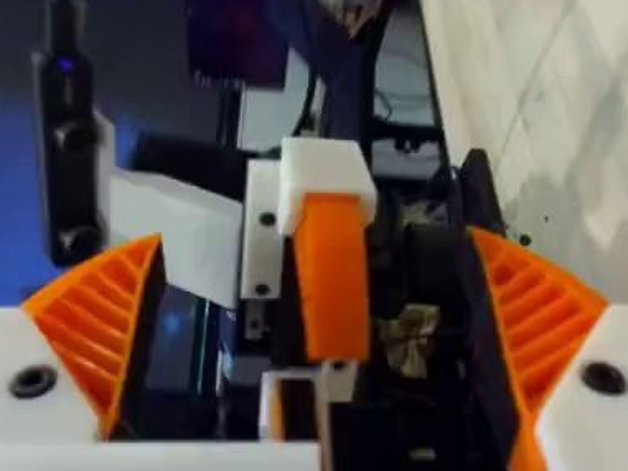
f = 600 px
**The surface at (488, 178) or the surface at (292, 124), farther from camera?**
the surface at (292, 124)

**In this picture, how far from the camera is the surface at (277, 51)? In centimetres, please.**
194.2 centimetres

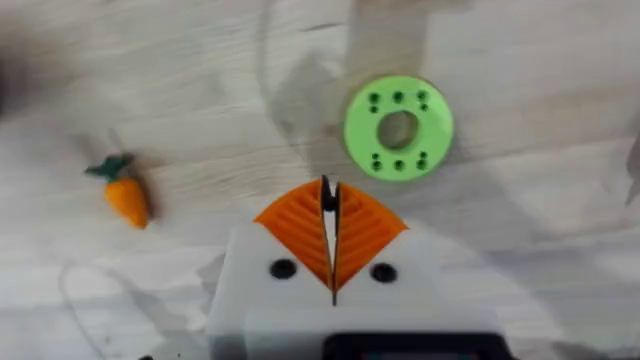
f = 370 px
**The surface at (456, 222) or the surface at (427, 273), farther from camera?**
the surface at (456, 222)

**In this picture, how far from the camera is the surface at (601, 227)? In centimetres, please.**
34.1 centimetres

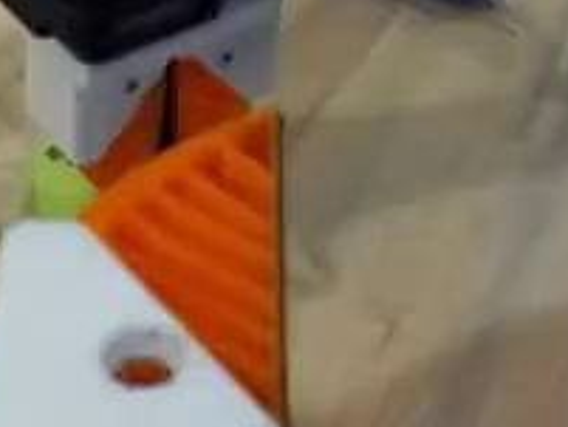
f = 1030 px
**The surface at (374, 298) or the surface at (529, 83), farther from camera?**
the surface at (529, 83)

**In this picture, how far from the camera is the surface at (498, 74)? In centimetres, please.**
50.3 centimetres

